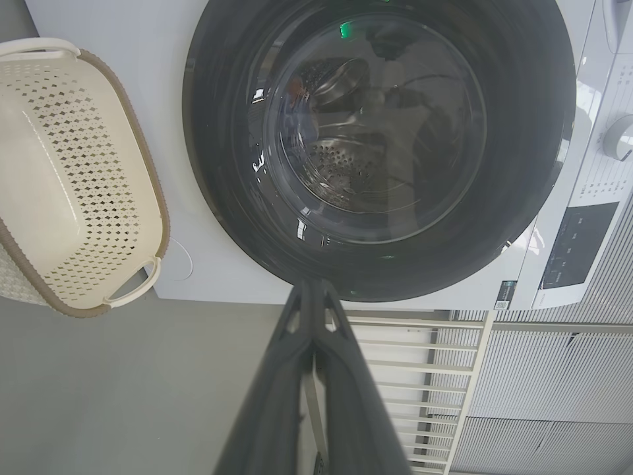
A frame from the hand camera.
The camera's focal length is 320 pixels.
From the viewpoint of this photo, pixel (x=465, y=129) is 398 mm away.
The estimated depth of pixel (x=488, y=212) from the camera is 406 mm.
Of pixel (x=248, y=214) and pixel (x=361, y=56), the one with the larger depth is pixel (x=248, y=214).
